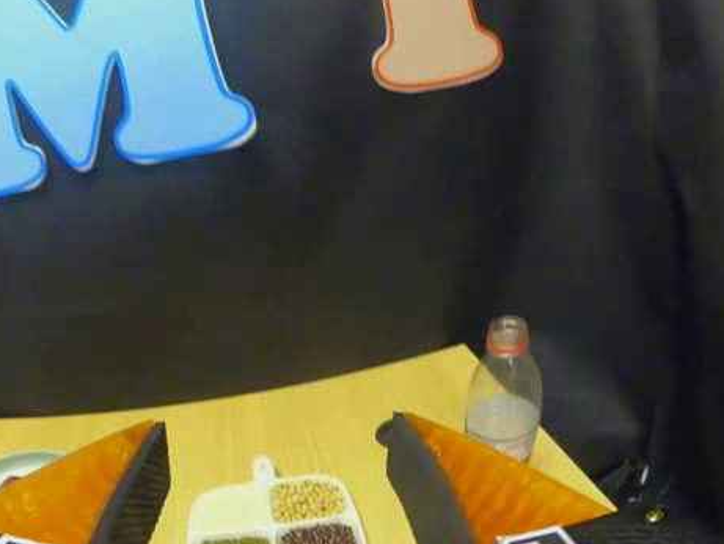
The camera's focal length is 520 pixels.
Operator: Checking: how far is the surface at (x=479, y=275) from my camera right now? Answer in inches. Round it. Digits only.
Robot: 23
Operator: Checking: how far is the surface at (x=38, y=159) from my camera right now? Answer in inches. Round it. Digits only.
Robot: 17
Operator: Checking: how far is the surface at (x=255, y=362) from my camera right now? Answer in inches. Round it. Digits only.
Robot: 22
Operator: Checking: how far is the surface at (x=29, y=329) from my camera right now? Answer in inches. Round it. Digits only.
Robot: 20
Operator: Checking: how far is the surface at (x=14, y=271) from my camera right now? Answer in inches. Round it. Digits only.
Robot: 18
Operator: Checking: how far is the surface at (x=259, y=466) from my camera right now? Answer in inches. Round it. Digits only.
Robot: 19
